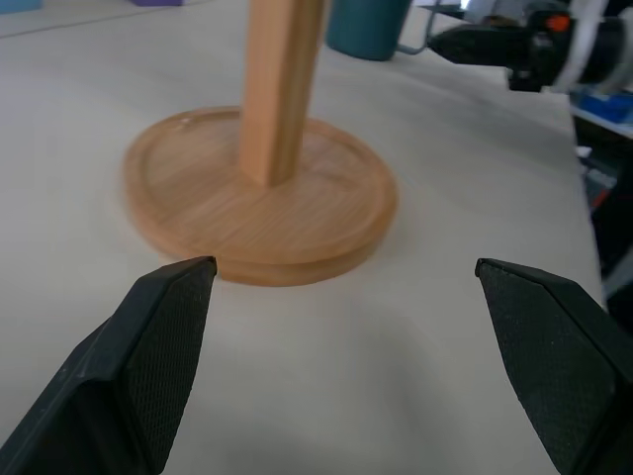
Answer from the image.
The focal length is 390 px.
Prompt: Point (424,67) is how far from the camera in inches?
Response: The range from the camera to point (424,67) is 16.2 inches.

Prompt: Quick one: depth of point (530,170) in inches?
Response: The camera depth at point (530,170) is 10.9 inches.

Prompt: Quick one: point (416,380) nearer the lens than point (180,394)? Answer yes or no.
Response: No

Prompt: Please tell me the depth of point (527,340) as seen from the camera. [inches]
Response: The distance between the lens and point (527,340) is 3.1 inches.

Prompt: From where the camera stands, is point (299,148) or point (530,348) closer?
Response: Comparing how far point (299,148) and point (530,348) are from the camera, the nearer is point (530,348).

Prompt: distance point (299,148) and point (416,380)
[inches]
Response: The Euclidean distance from point (299,148) to point (416,380) measures 4.3 inches.

